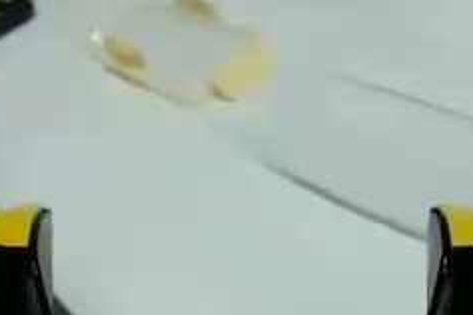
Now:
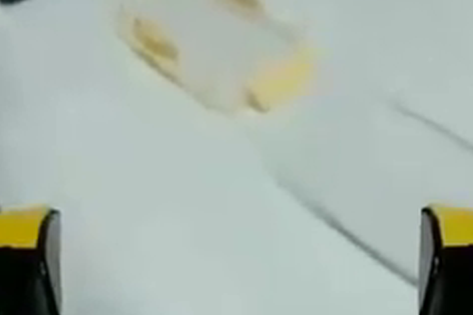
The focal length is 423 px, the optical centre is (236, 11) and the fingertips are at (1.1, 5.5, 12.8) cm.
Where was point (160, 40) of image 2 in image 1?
[129, 52]
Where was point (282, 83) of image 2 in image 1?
[245, 76]
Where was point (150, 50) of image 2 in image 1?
[120, 64]
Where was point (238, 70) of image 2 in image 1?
[202, 69]
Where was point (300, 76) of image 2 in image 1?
[260, 68]
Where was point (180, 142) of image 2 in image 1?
[157, 136]
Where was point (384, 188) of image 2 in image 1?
[350, 149]
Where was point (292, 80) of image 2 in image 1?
[253, 72]
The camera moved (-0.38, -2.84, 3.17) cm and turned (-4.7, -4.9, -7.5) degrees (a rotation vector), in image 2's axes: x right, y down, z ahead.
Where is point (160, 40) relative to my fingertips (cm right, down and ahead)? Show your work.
Same point in image 1: (129, 52)
Lens distortion: small
Corrected for the turn = (129, 52) rotated by (4.7, 4.9, 7.5) degrees = (165, 5)
Parallax in y = 5 - 40 = -35 px
Pixels from centre = 5 - 11 = -6 px
Depth = (focal length * move down - pixels from centre * move ahead) / parallax = (423 * (-2.84) - (-6) * 3.17) / (-35) = (-1201.32 - (-19.02)) / (-35) = -1182.3 / (-35) = 33.8 cm
Right of the camera = (x - centre x) * depth / focal length = (160 - 236) * 33.8 / 423 = -6.1 cm
Down from the camera = (y - centre y) * depth / focal length = (40 - 11) * 33.8 / 423 = 2.3 cm
From the fingertips = (right, down, depth) - fingertips = (-6.1, 2.3, 33.8) - (1.1, 5.5, 12.8) = (-7.2, -3.2, 21.0) cm
Would the fingertips close on that exact spot? no
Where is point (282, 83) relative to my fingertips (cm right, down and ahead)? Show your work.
Same point in image 1: (245, 76)
Lens distortion: small
Corrected for the turn = (245, 76) rotated by (4.7, 4.9, 7.5) degrees = (275, 44)
Parallax in y = 44 - 83 = -39 px
Pixels from centre = 44 - 11 = 33 px
Depth = (focal length * move down - pixels from centre * move ahead) / parallax = (423 * (-2.84) - 33 * 3.17) / (-39) = (-1201.32 - 104.61) / (-39) = -1305.93 / (-39) = 33.5 cm
Right of the camera = (x - centre x) * depth / focal length = (282 - 236) * 33.5 / 423 = 3.6 cm
Down from the camera = (y - centre y) * depth / focal length = (83 - 11) * 33.5 / 423 = 5.7 cm
From the fingertips = (right, down, depth) - fingertips = (3.6, 5.7, 33.5) - (1.1, 5.5, 12.8) = (2.5, 0.2, 20.7) cm
Would the fingertips close on that exact spot? no
